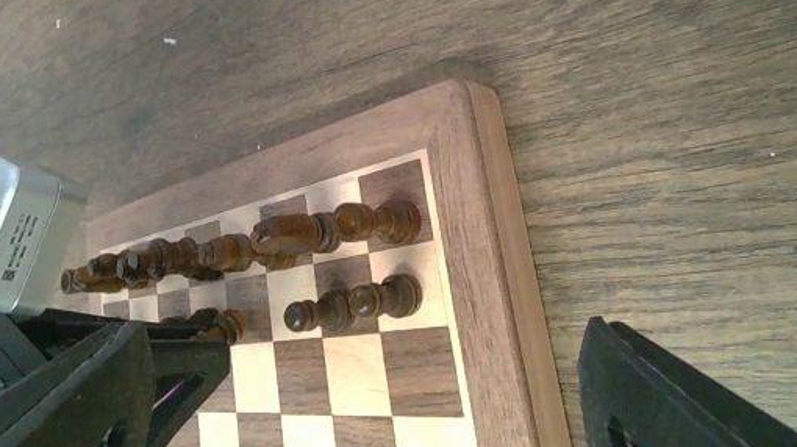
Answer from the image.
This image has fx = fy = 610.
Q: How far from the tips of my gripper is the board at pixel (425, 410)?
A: About 133 mm.
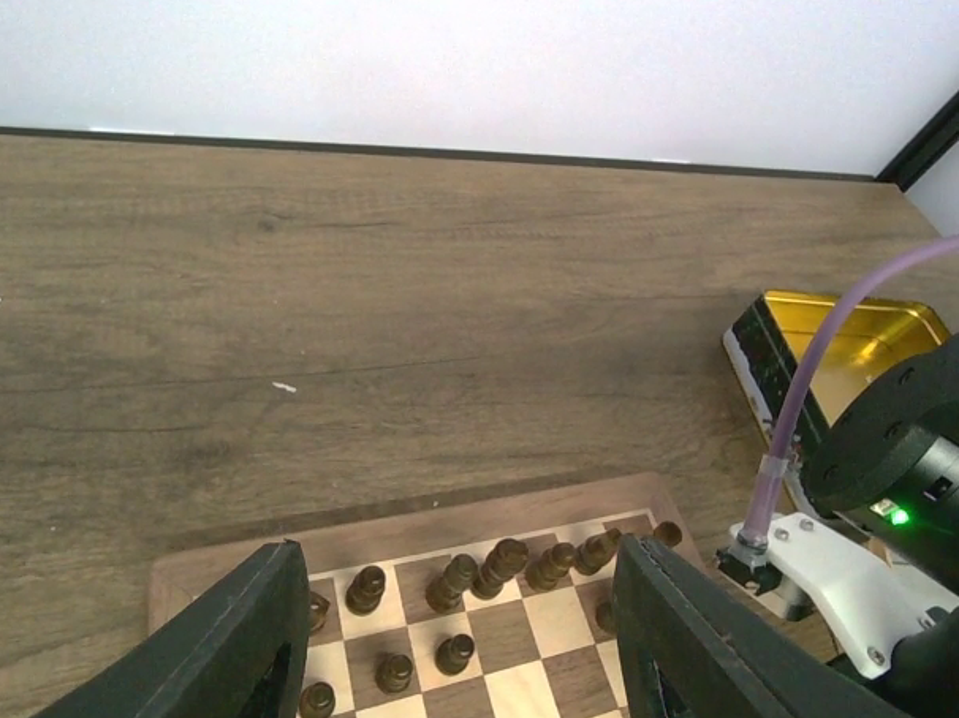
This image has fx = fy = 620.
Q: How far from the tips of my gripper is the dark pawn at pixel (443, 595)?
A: About 215 mm.
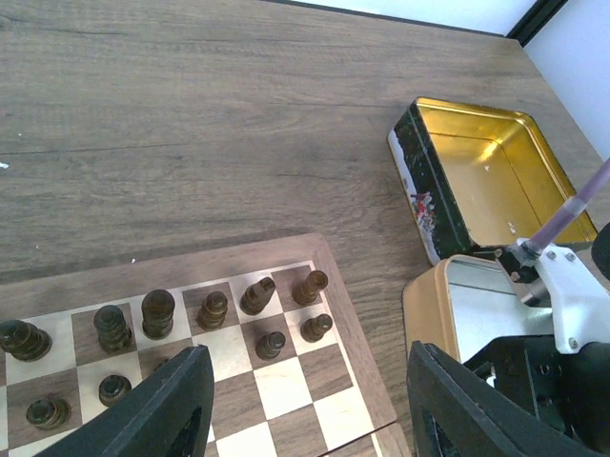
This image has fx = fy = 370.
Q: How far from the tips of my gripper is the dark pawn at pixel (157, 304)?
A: About 111 mm.
